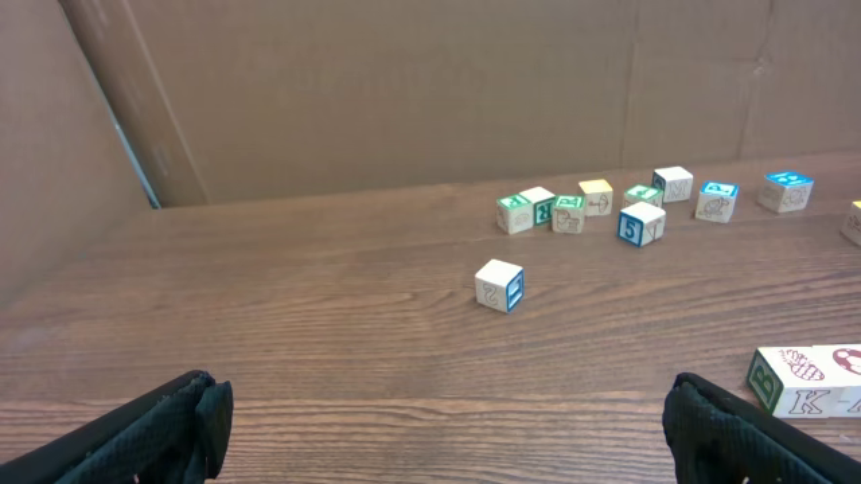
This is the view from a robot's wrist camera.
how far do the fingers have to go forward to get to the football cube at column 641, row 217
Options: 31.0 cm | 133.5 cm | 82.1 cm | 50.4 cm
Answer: 31.0 cm
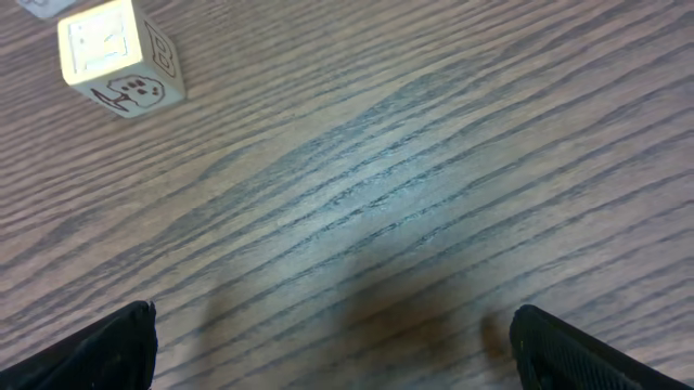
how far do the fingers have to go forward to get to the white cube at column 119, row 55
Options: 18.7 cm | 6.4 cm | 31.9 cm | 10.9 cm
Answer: 6.4 cm
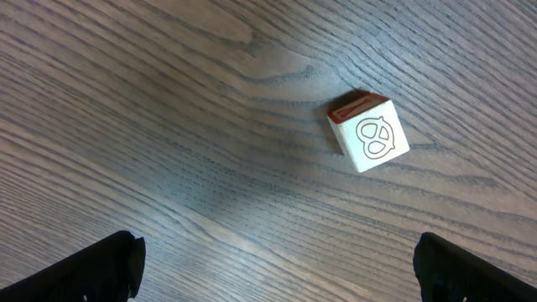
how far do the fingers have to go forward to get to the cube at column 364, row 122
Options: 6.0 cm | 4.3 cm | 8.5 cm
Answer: 6.0 cm
